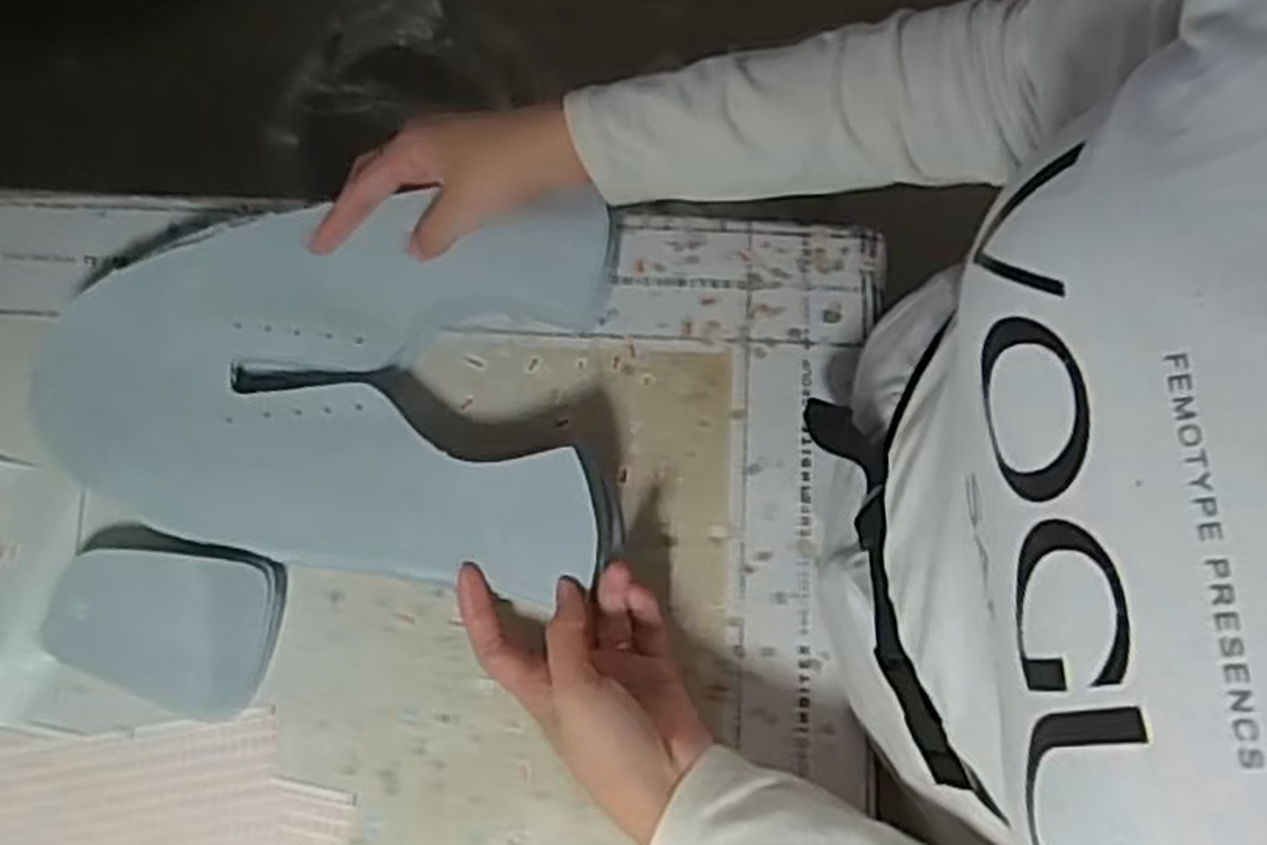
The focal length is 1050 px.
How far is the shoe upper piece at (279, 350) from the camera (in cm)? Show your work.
Opposite edges: (53, 322), (596, 322)
Physical size ≈ 27.0 cm
Size in pixels = 596 - 53 = 543 px
Depth = focal length * physical size / size in pixels = 1050 * 27.0 / 543 = 52.2 cm
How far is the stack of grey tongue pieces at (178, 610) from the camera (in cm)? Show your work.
Opposite edges: (58, 581), (273, 654)
Physical size ≈ 10.9 cm
Size in pixels = sqrt((273 - 58)^2 + (654 - 581)^2) = 227 px
Depth = focal length * physical size / size in pixels = 1050 * 10.9 / 227 = 50.4 cm
